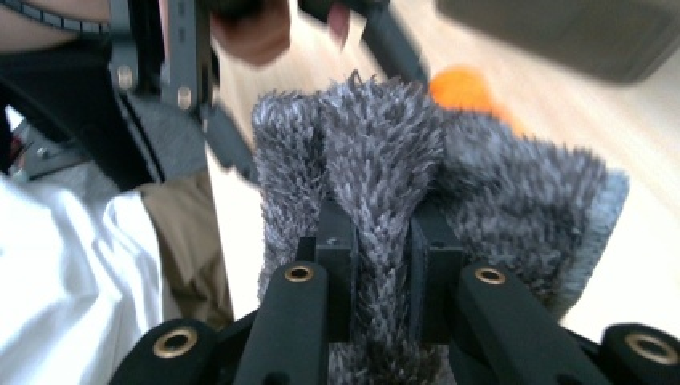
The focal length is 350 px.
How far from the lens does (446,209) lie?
0.09 m

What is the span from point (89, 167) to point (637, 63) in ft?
4.80

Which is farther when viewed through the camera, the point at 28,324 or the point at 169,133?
the point at 169,133

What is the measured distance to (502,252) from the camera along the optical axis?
0.09m

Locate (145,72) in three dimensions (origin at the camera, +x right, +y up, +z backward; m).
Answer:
(-0.074, 0.045, -0.131)

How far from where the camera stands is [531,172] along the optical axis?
3.06 inches

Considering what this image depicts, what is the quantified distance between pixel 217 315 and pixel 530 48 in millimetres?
380

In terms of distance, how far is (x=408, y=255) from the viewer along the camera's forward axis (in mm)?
79

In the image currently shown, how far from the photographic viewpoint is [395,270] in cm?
7.8

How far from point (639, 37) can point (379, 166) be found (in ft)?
0.93

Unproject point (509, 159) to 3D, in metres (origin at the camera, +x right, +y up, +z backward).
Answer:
(0.039, 0.008, -0.080)

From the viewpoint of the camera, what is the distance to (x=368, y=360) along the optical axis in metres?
0.08

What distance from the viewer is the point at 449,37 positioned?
12.84 inches

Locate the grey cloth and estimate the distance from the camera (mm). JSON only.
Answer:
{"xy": [400, 161], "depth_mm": 76}

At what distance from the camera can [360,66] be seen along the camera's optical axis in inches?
12.56

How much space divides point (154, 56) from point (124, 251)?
242mm

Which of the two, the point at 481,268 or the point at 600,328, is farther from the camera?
the point at 600,328

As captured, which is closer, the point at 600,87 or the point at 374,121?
the point at 374,121
